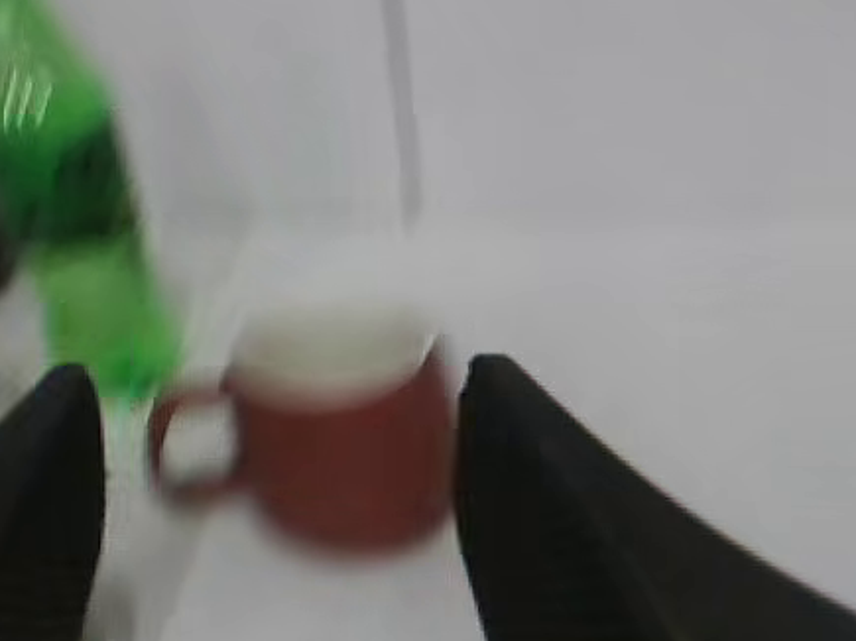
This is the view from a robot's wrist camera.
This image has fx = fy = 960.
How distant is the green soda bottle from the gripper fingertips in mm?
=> Approx. 286 mm
